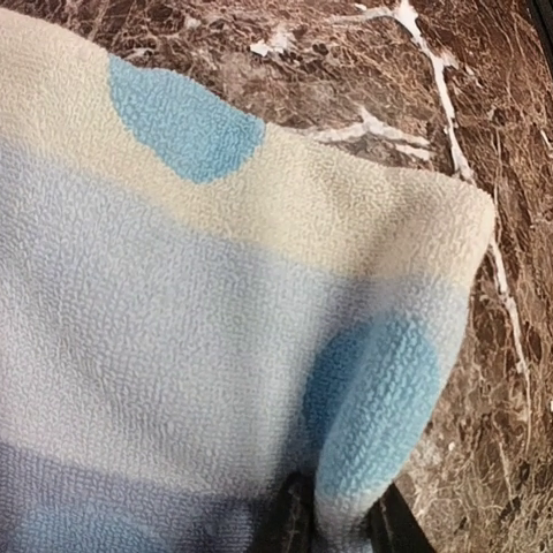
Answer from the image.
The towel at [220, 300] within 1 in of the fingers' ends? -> No
